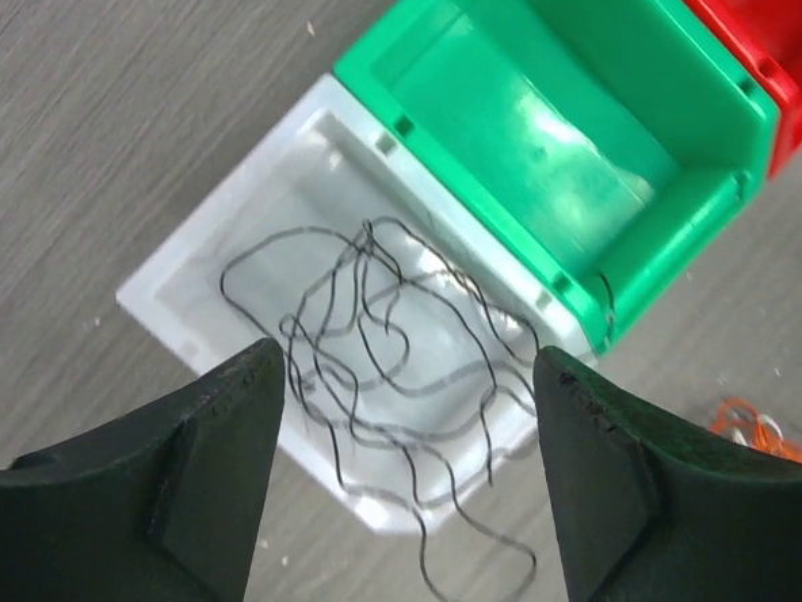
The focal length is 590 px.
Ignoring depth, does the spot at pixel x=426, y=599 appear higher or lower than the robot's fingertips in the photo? lower
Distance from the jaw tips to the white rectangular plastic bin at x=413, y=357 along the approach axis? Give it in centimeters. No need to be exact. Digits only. 9
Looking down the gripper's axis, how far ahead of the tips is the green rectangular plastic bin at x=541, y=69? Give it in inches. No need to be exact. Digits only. 8
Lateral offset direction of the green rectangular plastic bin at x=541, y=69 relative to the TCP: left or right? right
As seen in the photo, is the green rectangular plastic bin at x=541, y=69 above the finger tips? yes
